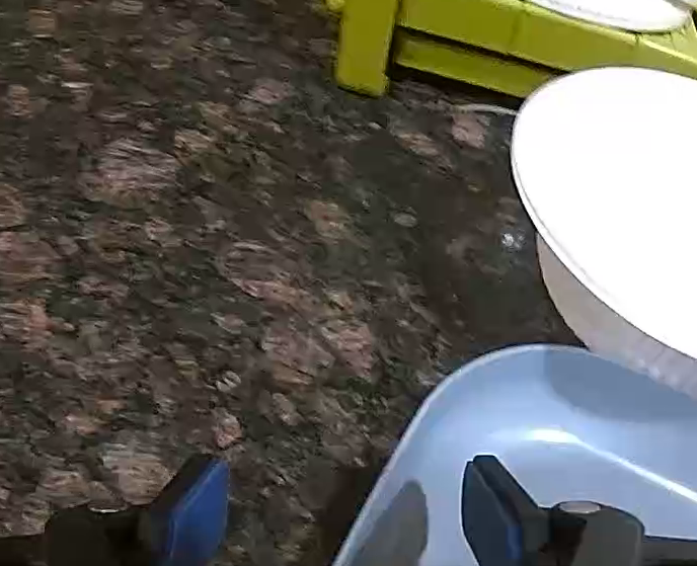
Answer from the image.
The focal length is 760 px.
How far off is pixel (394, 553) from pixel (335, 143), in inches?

About 6.8 inches.

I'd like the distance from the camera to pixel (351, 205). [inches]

10.7 inches or so.

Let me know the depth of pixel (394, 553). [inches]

6.9 inches or so.

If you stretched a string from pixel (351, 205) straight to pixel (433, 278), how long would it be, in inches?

approx 1.7 inches

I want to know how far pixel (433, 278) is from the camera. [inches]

10.0 inches.

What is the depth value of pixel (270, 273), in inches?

That's 9.7 inches.

